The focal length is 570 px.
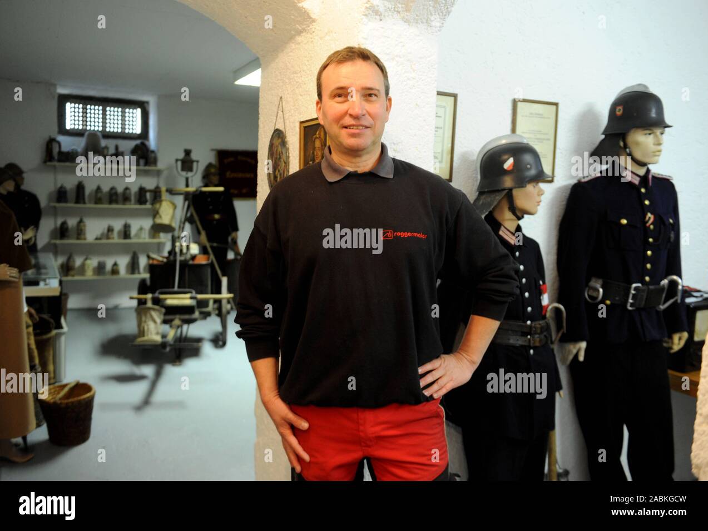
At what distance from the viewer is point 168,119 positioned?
817cm

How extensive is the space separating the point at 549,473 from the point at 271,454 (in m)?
1.26

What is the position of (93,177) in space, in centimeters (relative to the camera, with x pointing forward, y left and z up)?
(796, 366, 123)

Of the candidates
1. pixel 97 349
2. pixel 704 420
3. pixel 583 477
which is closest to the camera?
pixel 704 420

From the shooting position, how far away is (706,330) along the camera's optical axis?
2713 mm

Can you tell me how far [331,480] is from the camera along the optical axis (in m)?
1.38

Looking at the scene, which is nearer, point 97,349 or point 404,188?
point 404,188

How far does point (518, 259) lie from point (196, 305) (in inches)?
147

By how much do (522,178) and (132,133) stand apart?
7.38m

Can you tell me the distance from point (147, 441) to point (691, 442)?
315 centimetres

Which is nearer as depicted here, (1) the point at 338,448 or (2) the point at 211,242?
(1) the point at 338,448

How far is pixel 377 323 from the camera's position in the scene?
52.7 inches

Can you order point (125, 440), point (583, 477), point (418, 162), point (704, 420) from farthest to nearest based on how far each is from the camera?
point (125, 440) → point (583, 477) → point (418, 162) → point (704, 420)

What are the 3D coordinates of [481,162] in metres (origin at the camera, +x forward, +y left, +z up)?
(2.29, -0.51, 0.42)

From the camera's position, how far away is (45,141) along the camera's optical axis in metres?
7.55

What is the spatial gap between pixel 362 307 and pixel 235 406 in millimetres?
3139

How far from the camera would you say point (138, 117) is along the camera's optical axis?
8.24 metres

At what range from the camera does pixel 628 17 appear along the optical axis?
2.68m

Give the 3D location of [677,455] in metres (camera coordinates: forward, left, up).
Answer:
(2.95, -1.67, -0.98)

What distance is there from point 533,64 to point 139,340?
12.9ft

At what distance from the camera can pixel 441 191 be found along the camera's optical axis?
4.80 ft

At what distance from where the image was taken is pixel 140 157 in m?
7.98

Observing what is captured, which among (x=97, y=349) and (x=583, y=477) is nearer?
(x=583, y=477)
